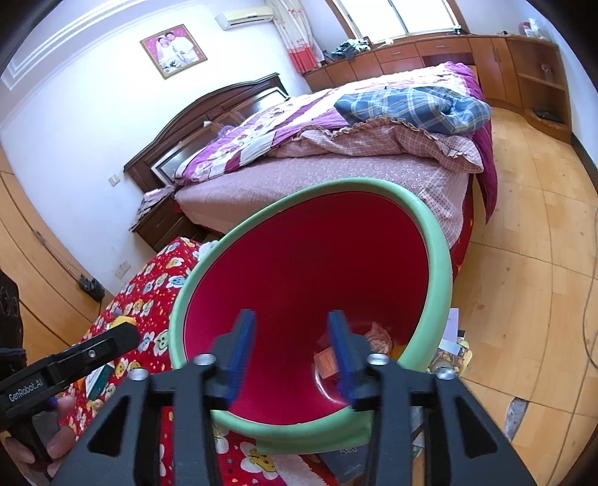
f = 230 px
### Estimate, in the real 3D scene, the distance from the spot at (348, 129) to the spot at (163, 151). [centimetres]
193.5

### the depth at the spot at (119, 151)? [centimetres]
148.6

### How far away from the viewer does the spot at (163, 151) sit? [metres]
1.739

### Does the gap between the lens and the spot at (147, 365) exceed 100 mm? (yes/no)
Yes.

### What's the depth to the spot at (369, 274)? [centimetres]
27.9

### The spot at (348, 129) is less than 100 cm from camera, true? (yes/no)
Yes.

